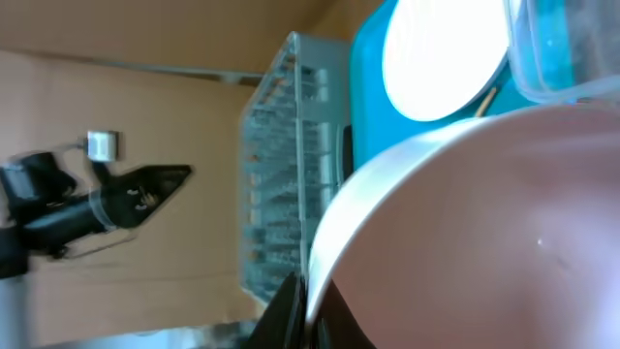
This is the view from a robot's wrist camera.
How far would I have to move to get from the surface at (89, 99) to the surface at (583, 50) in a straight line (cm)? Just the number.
112.5
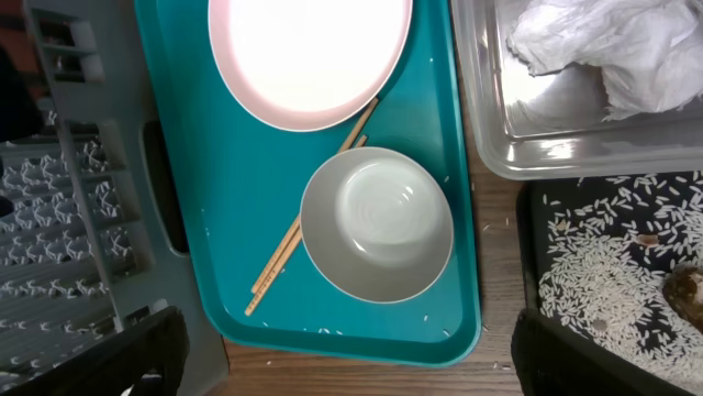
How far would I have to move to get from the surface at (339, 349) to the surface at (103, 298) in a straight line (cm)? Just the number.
23.2
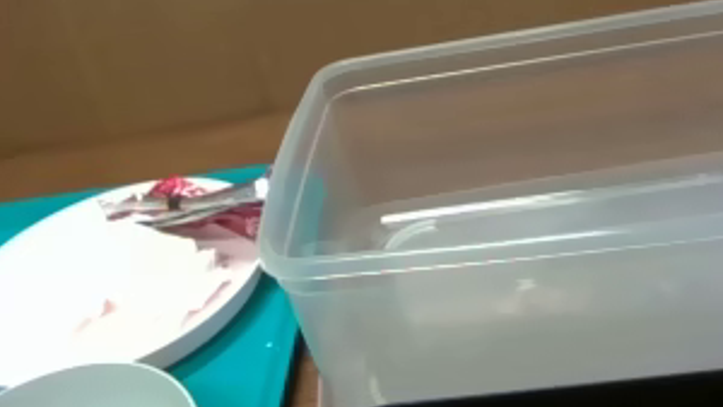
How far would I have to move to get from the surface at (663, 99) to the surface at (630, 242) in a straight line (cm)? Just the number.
18.7
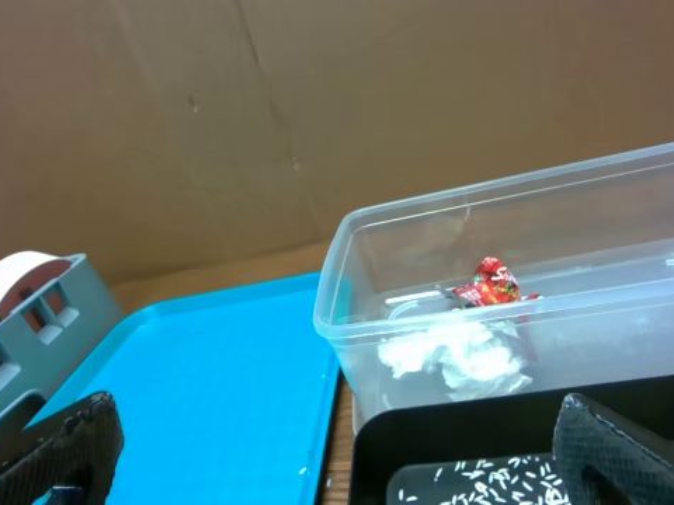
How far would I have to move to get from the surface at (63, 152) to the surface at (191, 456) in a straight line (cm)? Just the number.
50.2
